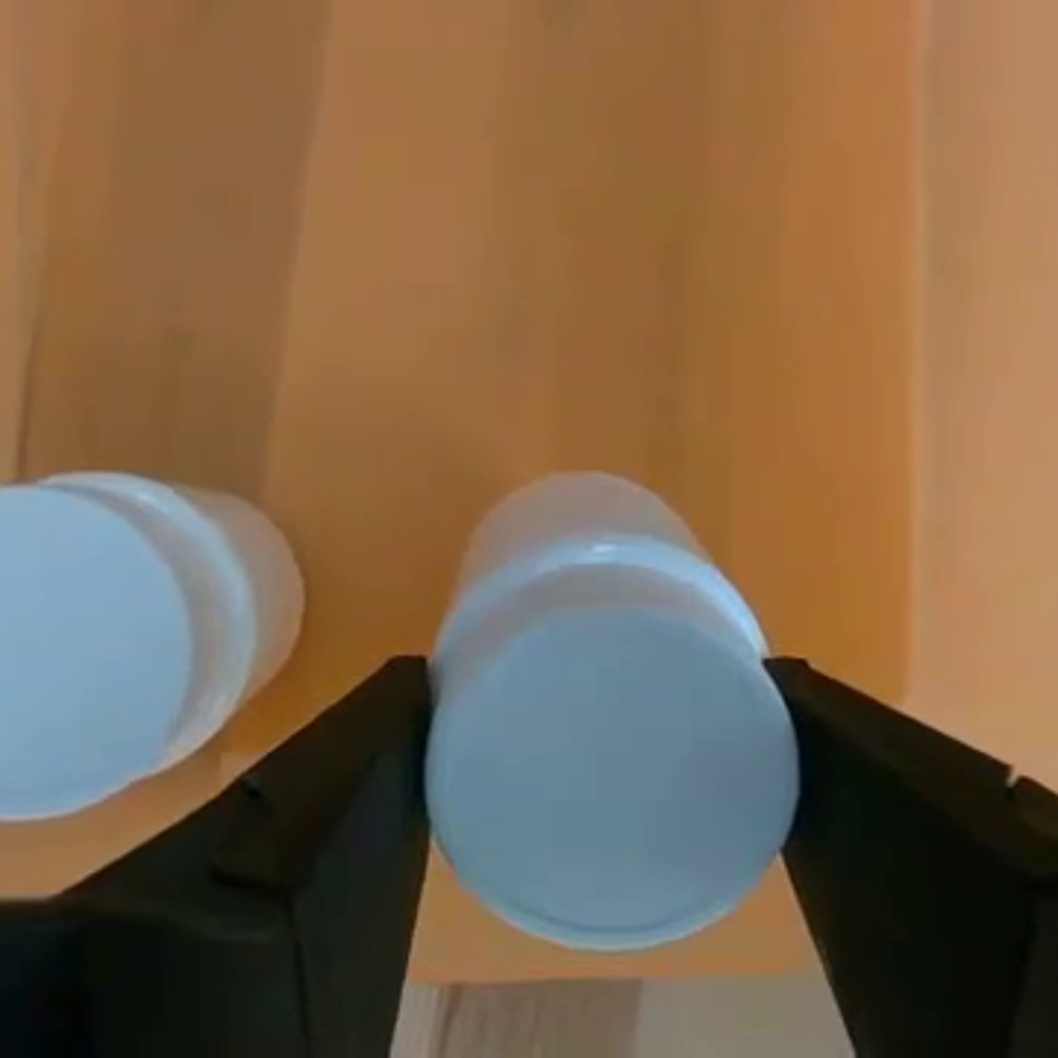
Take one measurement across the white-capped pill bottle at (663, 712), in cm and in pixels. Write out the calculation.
Actual size ≈ 3.2 cm
Endpoints: (436, 712), (789, 712)
Size in the image = 789 − 436 = 353 px
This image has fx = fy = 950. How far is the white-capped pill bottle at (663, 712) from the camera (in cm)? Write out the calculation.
Distance = focal length × actual size / size in the image = 950 × 3.2 / 353 = 8.6 cm
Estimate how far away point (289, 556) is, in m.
0.163
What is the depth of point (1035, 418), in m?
0.184
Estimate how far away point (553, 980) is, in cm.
17.6
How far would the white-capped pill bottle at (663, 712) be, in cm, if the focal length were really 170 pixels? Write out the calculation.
Distance = focal length × actual size / size in the image = 170 × 3.2 / 353 = 1.5 cm
